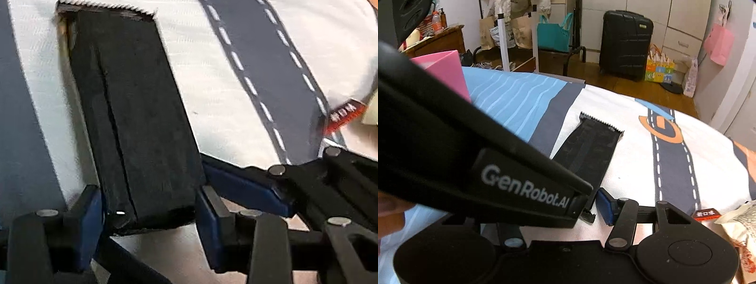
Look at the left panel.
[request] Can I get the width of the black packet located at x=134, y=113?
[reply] About 0.041 m.
